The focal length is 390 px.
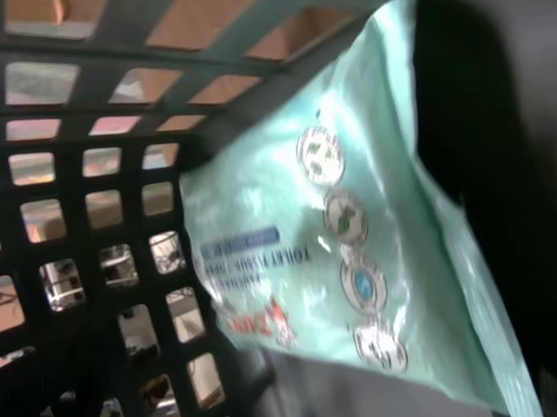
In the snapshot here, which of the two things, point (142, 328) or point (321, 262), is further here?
point (142, 328)

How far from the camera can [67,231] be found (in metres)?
0.166

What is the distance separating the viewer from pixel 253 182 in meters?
0.107

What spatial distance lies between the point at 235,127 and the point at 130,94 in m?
0.040

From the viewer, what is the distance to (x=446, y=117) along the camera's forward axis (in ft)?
0.288

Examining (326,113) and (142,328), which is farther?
(142,328)

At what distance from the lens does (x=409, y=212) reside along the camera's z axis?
7.8 centimetres

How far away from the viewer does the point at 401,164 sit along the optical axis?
0.078m

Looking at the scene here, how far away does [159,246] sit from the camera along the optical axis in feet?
0.616

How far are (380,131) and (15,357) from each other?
16.5cm

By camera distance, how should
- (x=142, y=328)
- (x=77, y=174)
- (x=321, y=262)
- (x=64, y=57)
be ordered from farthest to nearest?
1. (x=142, y=328)
2. (x=77, y=174)
3. (x=321, y=262)
4. (x=64, y=57)

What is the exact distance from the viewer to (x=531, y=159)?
77 mm

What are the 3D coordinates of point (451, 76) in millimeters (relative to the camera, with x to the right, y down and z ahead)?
(38, -29, 84)

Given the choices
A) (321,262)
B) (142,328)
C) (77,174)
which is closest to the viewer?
(321,262)

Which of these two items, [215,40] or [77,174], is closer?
[215,40]

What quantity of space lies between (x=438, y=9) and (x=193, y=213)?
89mm

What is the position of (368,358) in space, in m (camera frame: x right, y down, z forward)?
(0.022, 0.036, 0.094)

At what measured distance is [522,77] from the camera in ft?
0.241

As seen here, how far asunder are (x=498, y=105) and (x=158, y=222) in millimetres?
152

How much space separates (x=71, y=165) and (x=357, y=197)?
0.115m

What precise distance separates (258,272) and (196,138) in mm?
69

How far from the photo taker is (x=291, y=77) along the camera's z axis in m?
0.106

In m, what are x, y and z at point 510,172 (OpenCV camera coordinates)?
(0.049, -0.008, 0.081)
